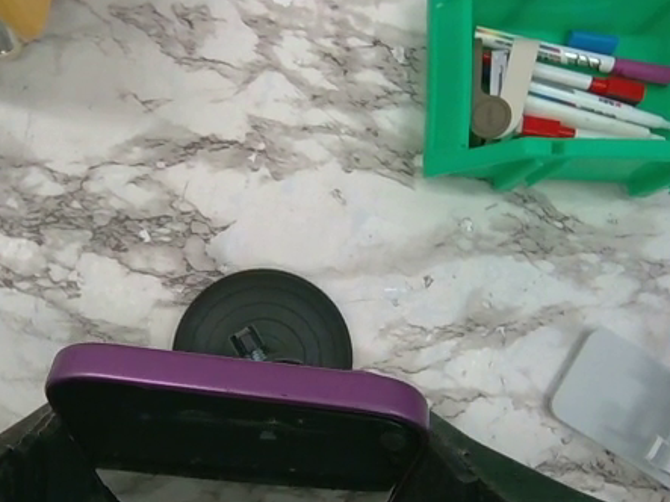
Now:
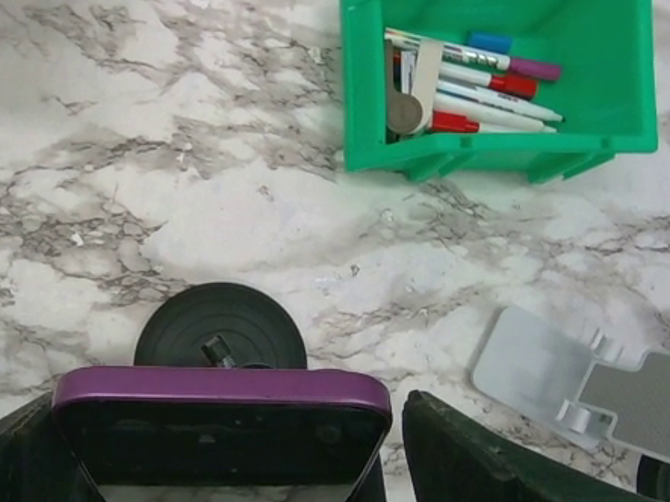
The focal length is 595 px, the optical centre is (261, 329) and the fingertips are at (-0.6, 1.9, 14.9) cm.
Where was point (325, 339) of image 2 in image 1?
[392, 352]
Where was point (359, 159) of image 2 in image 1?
[438, 164]
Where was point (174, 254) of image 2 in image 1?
[240, 255]
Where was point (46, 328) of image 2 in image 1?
[108, 323]
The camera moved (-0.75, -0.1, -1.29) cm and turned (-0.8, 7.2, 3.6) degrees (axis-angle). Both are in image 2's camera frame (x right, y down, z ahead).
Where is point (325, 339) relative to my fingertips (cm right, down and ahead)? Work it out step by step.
In image 1: (392, 352)
Lens distortion: small
Without the rotation = (392, 352) rotated by (0.8, -7.2, -3.6) degrees = (316, 338)
Disparity in x = 316 - 325 = -9 px, too small to triangulate
Estimated depth ≈ 40.5 cm
Right of the camera = (x - centre x) * depth / focal length = (325 - 261) * 40.5 / 595 = 4.4 cm
Down from the camera = (y - centre y) * depth / focal length = (339 - 329) * 40.5 / 595 = 0.7 cm
From the fingertips = (right, down, depth) - fingertips = (4.4, 0.7, 40.5) - (-0.6, 1.9, 14.9) = (5.0, -1.2, 25.6) cm
Between the fingers? no
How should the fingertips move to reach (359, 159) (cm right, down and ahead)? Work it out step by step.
In image 1: (438, 164)
Lens distortion: small, but the parallax is too slight for a reliable depth
Estimated depth ≈ 37.3 cm
Right of the camera = (x - centre x) * depth / focal length = (359 - 261) * 37.3 / 595 = 6.1 cm
Down from the camera = (y - centre y) * depth / focal length = (159 - 329) * 37.3 / 595 = -10.7 cm
From the fingertips = (right, down, depth) - fingertips = (6.1, -10.7, 37.3) - (-0.6, 1.9, 14.9) = (6.7, -12.6, 22.4) cm
Between the fingers? no
